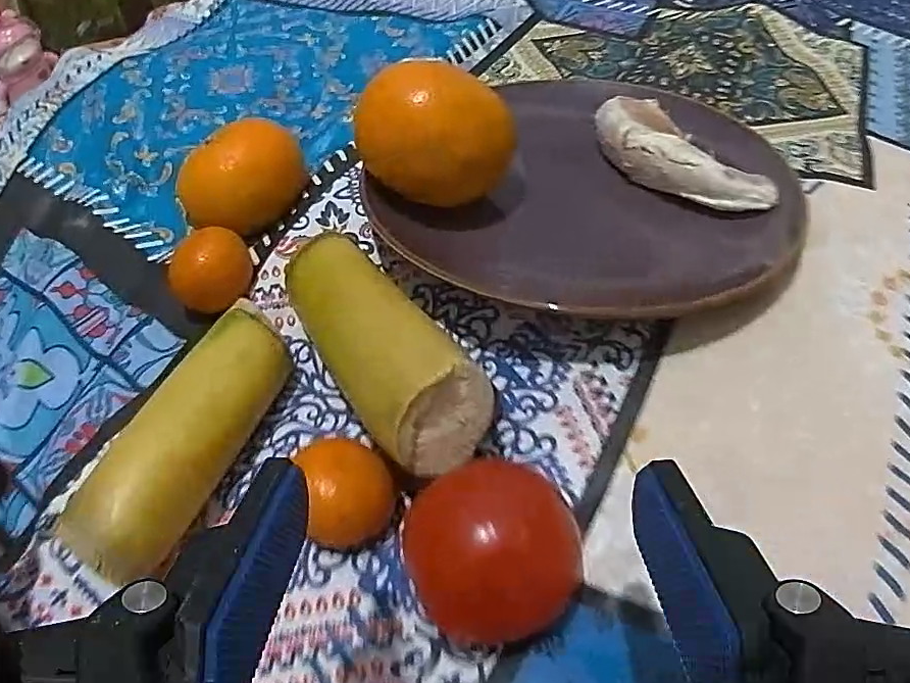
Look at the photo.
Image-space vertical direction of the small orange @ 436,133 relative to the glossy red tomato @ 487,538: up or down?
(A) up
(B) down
A
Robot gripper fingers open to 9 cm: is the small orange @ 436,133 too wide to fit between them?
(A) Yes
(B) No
B
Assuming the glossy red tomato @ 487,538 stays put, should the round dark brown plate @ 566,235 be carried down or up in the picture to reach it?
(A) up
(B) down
B
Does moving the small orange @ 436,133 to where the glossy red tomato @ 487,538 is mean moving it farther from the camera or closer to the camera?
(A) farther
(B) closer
B
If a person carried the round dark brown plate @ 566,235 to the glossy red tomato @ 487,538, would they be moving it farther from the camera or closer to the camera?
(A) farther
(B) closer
B
